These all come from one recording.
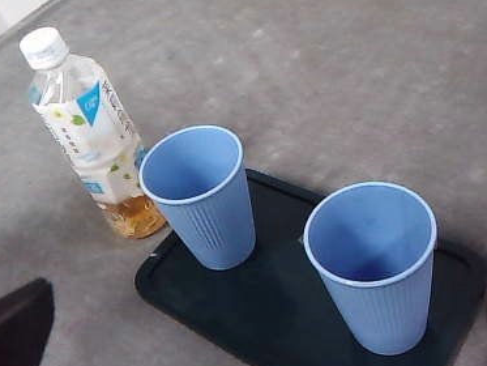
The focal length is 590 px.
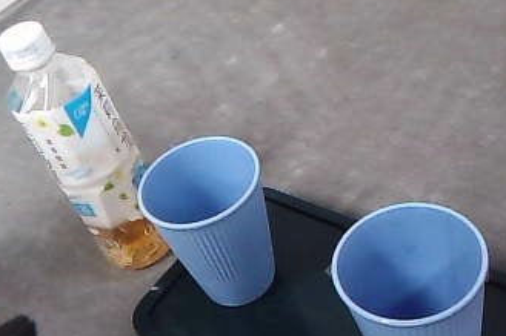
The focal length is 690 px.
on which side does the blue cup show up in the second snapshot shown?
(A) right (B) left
(A) right
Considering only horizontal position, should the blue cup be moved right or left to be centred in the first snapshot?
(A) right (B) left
(B) left
